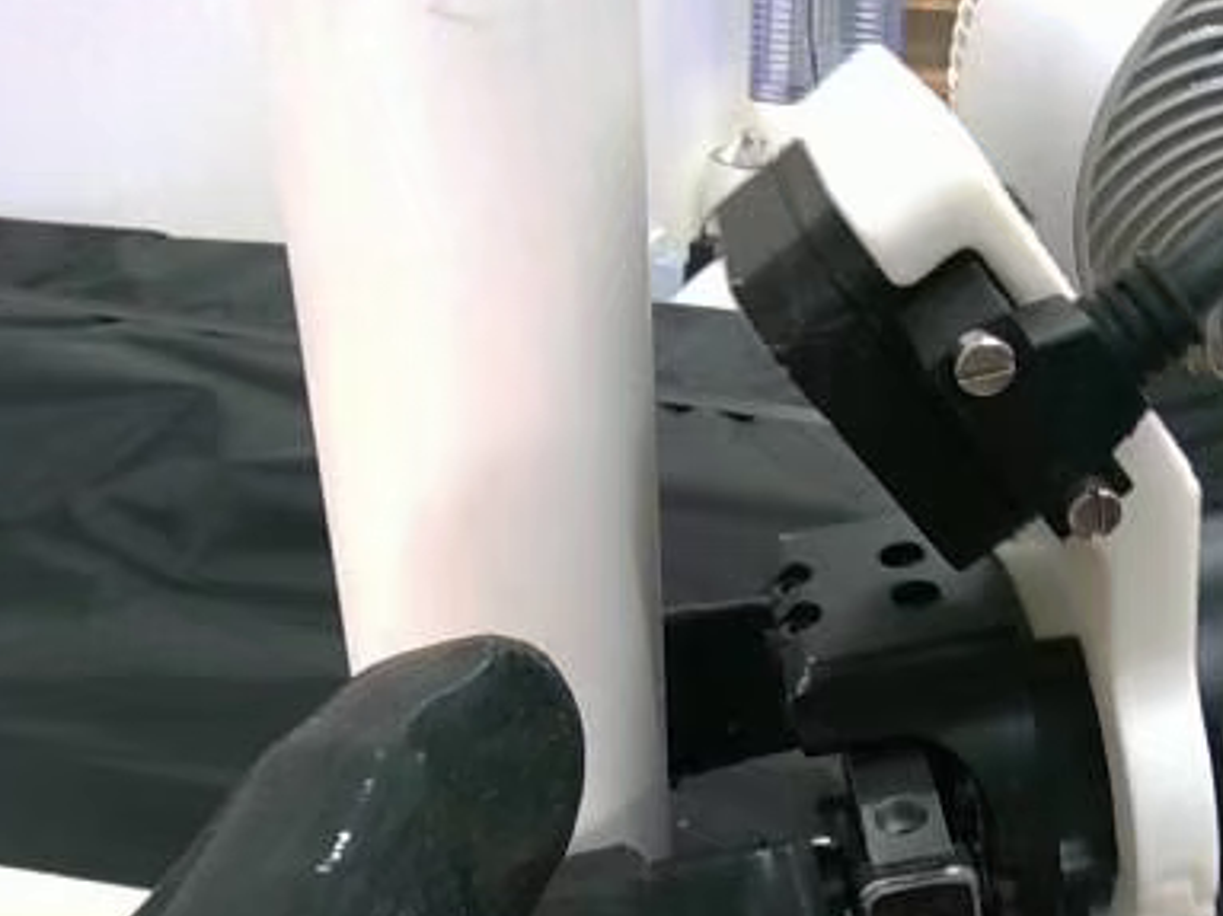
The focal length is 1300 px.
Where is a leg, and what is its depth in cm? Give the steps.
Position in the image: (445, 279)
Endpoints: (305, 360), (653, 348)
Size in the image = sqrt((653 - 305)^2 + (360 - 348)^2) = 348 px
Actual size: about 4.3 cm
Depth = focal length * actual size / size in the image = 1300 * 4.3 / 348 = 16.1 cm
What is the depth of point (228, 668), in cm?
31.1
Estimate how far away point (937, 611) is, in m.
0.15
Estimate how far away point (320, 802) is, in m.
0.07
